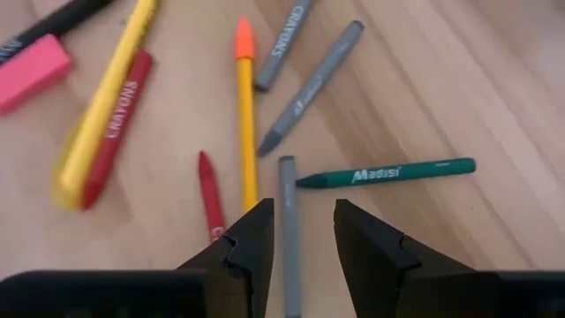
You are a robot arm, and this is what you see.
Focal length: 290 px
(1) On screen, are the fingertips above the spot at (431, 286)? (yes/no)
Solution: Yes.
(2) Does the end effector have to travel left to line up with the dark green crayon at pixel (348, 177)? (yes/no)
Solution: no
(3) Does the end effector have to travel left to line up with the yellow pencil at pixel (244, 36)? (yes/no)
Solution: yes
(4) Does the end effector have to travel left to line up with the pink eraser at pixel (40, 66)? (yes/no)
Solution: yes
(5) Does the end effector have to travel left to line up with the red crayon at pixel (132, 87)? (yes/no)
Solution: yes
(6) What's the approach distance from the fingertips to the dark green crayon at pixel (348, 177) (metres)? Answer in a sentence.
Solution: The forward offset of the dark green crayon at pixel (348, 177) from the gripper's fingertips along the gripper's pointing direction is 0.033 metres.
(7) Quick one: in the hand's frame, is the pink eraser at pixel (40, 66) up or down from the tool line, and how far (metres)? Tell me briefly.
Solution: You'd move 0.050 metres up.
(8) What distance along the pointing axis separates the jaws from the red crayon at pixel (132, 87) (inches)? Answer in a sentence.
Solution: The fingertips would draw even with the red crayon at pixel (132, 87) after a forward move of 2.3 inches.
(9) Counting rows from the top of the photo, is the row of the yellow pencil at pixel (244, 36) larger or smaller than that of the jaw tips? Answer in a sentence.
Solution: The row number is smaller for the yellow pencil at pixel (244, 36).
